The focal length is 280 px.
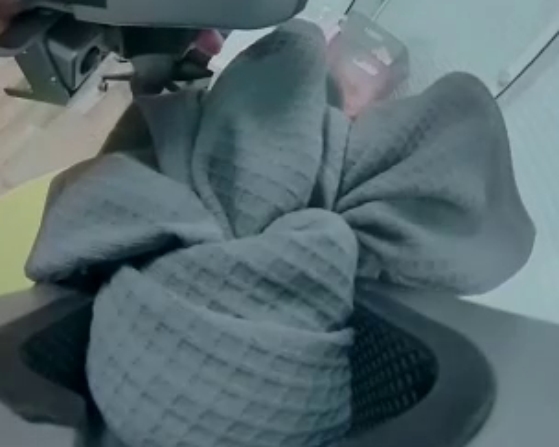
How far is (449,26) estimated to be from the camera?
664mm

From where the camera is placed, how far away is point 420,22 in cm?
81.9

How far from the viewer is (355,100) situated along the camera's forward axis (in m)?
0.790

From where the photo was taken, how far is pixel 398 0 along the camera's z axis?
1014 millimetres
